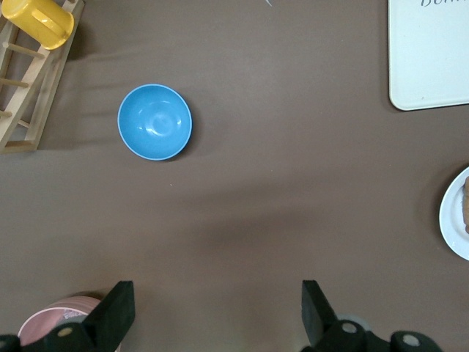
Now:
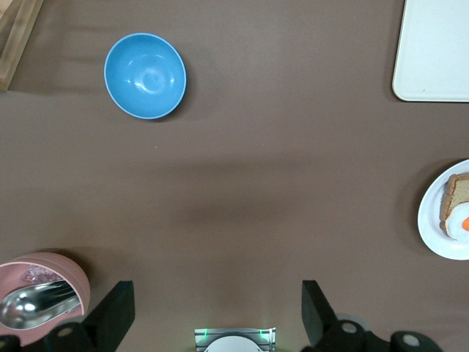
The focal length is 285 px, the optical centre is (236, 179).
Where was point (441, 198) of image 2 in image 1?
[461, 201]
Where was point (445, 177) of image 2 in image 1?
[461, 180]
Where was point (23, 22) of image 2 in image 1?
[47, 90]
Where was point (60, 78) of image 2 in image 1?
[80, 133]
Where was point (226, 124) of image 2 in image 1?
[234, 155]
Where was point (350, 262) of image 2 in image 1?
[377, 277]
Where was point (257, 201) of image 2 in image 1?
[273, 225]
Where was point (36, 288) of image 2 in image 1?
hidden
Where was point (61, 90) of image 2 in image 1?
[81, 143]
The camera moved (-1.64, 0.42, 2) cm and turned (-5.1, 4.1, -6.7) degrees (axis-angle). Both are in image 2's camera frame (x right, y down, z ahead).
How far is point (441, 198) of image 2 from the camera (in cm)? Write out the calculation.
Match in image 1: (461, 201)
Lens distortion: small
With the camera's turn undone = (461, 201) rotated by (5.1, -4.1, 6.7) degrees = (426, 199)
Parallax in x = 426 - 441 = -15 px
Pixels from centre = 426 - 236 = 190 px
Depth = (focal length × move right - pixels from centre × move ahead) / parallax = (285 × (-1.64) - 190 × 2) / (-15) = (-467.4 - 380) / (-15) = -847.4 / (-15) = 56.5 cm
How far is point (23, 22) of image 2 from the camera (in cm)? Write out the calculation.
Match in image 1: (47, 90)
Lens distortion: small
With the camera's turn undone = (47, 90) rotated by (5.1, -4.1, 6.7) degrees = (23, 31)
Parallax in y = 31 - 22 = 9 px, too small to triangulate
Depth ≈ 47.5 cm
